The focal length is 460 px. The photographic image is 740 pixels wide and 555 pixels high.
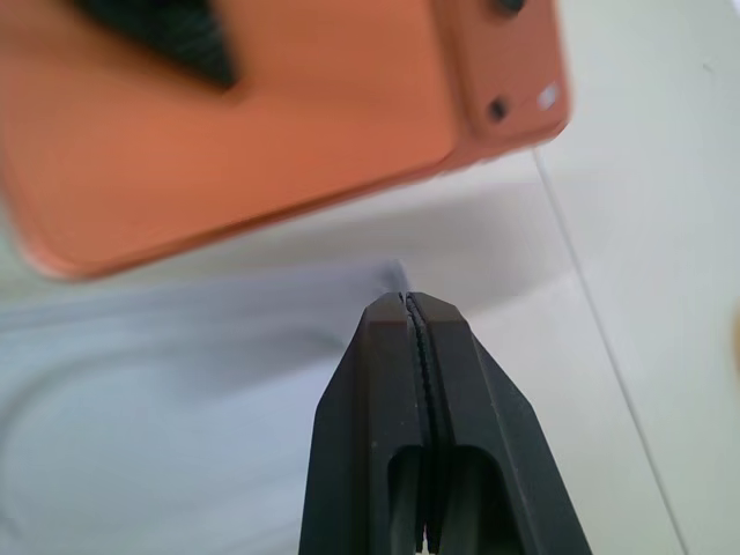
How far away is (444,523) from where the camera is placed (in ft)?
0.206

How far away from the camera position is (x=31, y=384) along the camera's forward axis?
0.156 metres

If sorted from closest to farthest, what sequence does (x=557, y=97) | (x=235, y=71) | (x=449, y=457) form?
(x=449, y=457) < (x=235, y=71) < (x=557, y=97)

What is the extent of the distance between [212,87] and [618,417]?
0.827ft

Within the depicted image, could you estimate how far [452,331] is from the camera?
0.074 meters

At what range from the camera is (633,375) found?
26.0 cm

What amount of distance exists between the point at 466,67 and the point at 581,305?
7.10 inches

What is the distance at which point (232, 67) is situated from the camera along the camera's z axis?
107 millimetres

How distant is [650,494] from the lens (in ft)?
0.765

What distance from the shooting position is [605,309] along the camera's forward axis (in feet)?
0.896

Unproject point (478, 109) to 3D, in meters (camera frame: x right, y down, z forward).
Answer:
(0.036, -0.052, 0.142)

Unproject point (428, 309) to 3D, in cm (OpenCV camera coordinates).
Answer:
(1.2, 0.6, 8.2)

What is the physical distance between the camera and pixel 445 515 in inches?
2.44

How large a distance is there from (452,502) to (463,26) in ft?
0.424

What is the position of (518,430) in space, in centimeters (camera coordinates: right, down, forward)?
(2.1, 2.1, 6.2)

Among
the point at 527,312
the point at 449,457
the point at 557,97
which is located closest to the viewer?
the point at 449,457

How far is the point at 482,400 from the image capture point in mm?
63

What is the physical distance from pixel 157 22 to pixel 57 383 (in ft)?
0.418

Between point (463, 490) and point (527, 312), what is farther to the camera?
point (527, 312)

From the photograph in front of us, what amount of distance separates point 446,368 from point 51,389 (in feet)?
0.505

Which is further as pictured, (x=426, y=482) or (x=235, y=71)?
(x=235, y=71)

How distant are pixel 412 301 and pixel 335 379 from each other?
0.025m

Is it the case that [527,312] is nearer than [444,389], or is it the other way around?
[444,389]
